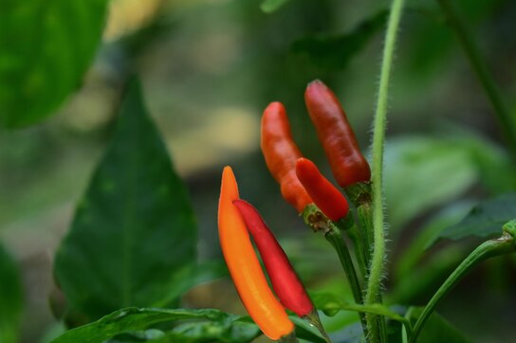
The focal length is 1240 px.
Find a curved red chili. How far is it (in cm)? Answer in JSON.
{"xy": [275, 262], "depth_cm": 27.7}
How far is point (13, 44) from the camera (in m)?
0.44
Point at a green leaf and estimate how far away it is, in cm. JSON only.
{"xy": [129, 225], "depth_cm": 36.6}
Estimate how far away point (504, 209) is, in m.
0.32
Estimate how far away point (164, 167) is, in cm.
36.7
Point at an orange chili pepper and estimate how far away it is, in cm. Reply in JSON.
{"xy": [248, 266], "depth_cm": 27.3}
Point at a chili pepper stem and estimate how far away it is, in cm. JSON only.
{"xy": [350, 277], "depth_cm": 28.2}
